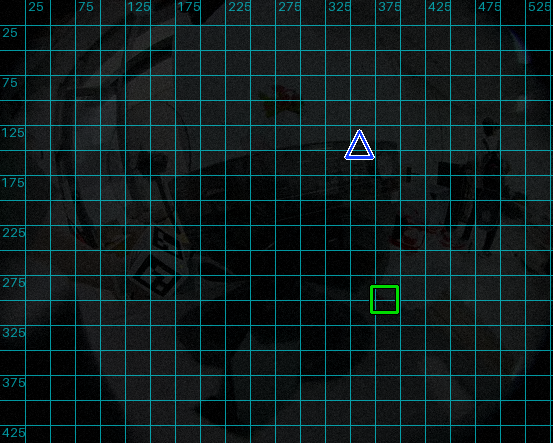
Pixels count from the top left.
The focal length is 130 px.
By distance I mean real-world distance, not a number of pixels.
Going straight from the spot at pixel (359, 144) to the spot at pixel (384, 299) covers 569 mm.
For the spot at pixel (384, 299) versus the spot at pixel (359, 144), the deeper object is the spot at pixel (384, 299).
